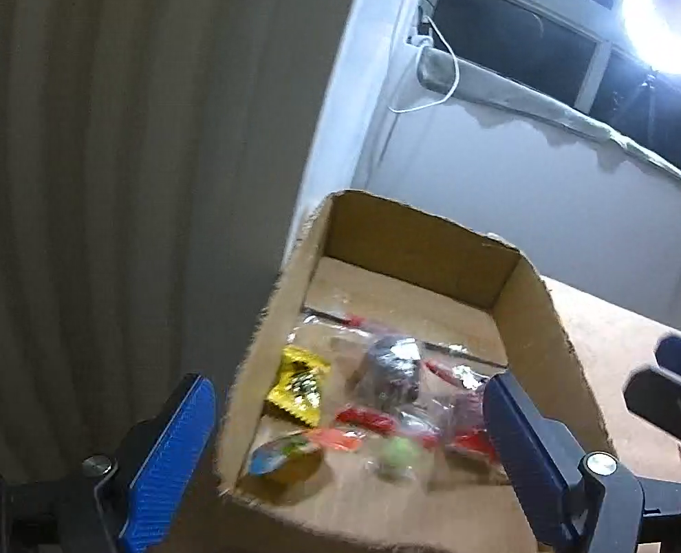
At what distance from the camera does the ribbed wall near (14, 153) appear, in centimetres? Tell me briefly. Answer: Roughly 14.7 centimeters.
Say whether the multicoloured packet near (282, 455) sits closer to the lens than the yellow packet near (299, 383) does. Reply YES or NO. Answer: YES
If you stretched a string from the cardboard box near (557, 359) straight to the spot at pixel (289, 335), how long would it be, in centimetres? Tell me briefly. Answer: Looks like 16.4 centimeters.
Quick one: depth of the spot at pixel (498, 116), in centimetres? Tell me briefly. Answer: Approximately 73.6 centimeters.
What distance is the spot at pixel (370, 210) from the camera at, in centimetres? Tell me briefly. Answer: Close to 32.4 centimeters.
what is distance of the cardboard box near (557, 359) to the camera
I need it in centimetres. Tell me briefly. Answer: The depth is 23.2 centimeters.
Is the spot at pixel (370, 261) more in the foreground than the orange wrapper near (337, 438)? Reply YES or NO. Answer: NO
